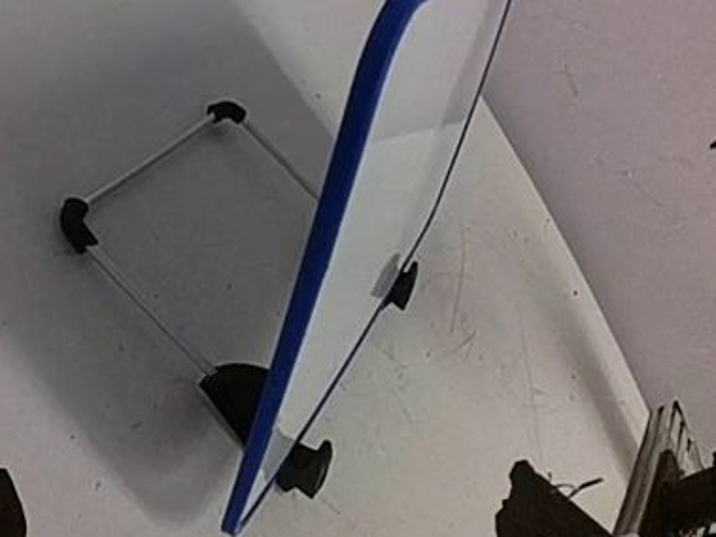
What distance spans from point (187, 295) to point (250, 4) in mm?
290

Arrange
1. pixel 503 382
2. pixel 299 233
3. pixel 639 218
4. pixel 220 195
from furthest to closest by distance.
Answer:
pixel 639 218 > pixel 503 382 > pixel 299 233 > pixel 220 195

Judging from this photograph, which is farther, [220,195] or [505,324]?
[505,324]

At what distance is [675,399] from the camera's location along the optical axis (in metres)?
0.795

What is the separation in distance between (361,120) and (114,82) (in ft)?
0.837

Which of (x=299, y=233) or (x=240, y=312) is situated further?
(x=299, y=233)

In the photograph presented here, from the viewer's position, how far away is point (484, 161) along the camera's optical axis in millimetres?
705

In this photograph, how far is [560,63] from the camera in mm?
793

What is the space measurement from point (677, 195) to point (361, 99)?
2.455ft

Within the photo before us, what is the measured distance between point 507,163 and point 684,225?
9.78 inches

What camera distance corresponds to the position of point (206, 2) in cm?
43.8

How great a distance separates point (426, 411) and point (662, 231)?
1.688 ft

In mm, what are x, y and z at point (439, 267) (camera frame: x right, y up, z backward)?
(65, 0, -511)

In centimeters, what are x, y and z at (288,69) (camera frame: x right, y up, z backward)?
(-5.3, 15.5, -48.1)

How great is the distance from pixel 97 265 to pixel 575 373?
50.8cm

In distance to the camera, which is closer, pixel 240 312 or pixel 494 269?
pixel 240 312

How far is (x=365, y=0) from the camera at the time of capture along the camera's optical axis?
26.81 inches

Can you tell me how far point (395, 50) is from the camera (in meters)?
0.122

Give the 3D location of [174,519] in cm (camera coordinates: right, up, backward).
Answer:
(-7.2, -10.5, -24.6)

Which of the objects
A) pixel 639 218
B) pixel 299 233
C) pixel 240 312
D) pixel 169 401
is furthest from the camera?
pixel 639 218

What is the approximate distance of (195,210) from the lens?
13.24 inches

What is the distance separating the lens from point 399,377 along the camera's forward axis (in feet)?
1.330

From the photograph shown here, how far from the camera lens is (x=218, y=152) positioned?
372 millimetres
